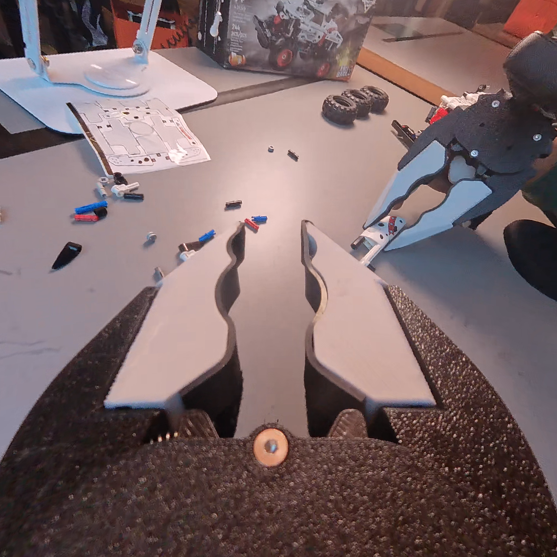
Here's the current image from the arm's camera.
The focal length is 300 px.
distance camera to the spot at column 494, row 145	0.247 m
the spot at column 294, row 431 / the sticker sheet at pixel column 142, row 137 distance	0.303 m
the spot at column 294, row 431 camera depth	0.187 m
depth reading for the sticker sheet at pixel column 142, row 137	0.301 m
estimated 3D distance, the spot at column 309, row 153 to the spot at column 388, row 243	0.170 m
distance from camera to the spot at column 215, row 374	0.070 m
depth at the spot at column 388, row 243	0.295 m
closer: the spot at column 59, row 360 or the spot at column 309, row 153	the spot at column 59, row 360
